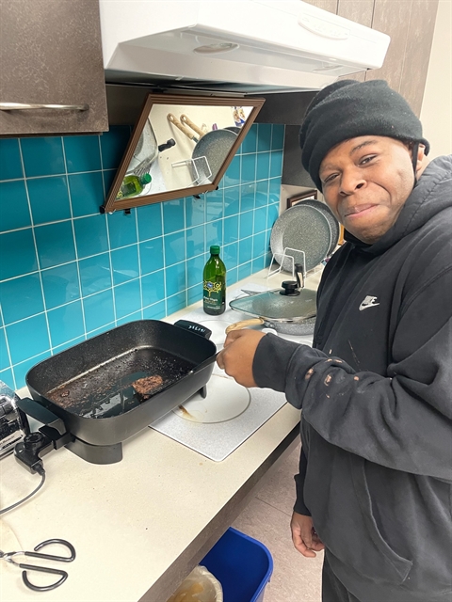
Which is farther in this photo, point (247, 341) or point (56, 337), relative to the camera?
point (56, 337)

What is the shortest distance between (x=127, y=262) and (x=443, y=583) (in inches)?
39.8

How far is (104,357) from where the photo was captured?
1.10 meters

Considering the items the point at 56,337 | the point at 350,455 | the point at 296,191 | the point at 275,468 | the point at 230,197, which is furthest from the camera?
the point at 296,191

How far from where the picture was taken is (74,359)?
3.35 ft

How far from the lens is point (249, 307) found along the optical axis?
56.4 inches

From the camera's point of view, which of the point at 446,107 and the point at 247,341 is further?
the point at 446,107

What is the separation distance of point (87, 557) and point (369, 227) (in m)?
0.67

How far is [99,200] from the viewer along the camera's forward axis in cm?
111

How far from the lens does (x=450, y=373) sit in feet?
1.66

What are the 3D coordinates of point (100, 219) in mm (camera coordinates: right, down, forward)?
(-331, -214, 1132)

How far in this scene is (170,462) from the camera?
0.86 m

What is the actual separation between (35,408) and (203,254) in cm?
85

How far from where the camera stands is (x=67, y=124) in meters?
0.65

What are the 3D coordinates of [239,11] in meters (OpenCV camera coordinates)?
(0.02, -0.40, 0.59)

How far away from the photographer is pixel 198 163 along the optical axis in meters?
1.29

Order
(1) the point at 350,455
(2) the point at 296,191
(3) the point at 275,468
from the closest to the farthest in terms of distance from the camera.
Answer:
1. (1) the point at 350,455
2. (3) the point at 275,468
3. (2) the point at 296,191

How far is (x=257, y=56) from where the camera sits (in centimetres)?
80

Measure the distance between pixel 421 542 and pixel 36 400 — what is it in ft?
2.36

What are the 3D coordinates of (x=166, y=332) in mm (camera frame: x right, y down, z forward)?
(-160, 85, 1152)

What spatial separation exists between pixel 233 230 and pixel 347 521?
1161mm

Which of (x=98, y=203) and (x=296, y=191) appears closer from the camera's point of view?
(x=98, y=203)

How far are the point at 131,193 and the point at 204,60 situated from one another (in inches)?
17.3
